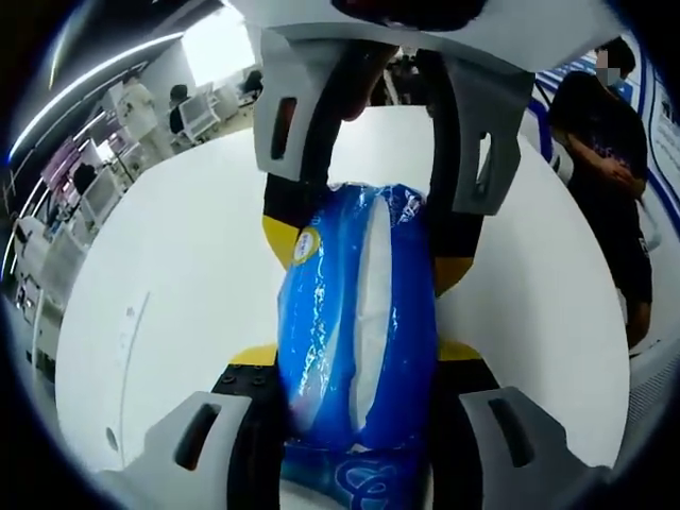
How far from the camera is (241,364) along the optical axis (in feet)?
0.246

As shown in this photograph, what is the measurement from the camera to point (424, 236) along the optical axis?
3.97 inches

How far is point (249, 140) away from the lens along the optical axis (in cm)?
40.2

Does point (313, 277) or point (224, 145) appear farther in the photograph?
point (224, 145)

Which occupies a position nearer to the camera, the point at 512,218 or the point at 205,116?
the point at 512,218

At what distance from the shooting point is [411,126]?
327 mm

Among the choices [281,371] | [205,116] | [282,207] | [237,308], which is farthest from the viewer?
[205,116]

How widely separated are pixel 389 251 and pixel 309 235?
0.036m

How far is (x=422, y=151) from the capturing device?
276mm

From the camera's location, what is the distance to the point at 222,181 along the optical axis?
0.315m

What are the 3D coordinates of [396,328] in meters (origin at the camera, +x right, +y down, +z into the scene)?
(0.017, 0.029, 0.076)

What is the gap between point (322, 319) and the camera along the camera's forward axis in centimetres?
7.9

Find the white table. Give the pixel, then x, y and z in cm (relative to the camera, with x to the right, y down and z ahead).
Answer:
[171, 276], at (-21.6, 3.7, 20.8)

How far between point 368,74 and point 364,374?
0.108 metres

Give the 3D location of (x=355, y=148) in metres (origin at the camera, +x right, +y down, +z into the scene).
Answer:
(0.008, -0.140, 0.300)

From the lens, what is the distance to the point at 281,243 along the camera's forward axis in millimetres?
110

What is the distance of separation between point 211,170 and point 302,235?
37.7 centimetres

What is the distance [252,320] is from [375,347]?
13.2 cm
